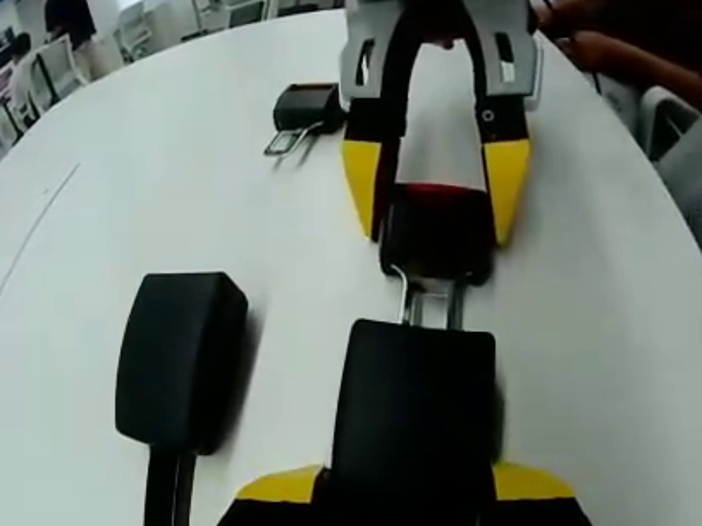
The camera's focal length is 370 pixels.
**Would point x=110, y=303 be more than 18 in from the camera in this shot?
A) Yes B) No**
B)

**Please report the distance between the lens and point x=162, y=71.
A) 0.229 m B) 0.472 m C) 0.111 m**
B)

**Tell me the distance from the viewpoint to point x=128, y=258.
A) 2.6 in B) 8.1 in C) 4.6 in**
B)

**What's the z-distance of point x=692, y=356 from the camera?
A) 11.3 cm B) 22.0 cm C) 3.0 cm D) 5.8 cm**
A)

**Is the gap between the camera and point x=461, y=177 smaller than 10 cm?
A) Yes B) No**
B)

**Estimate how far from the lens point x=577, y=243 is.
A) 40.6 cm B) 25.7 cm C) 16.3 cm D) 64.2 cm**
C)

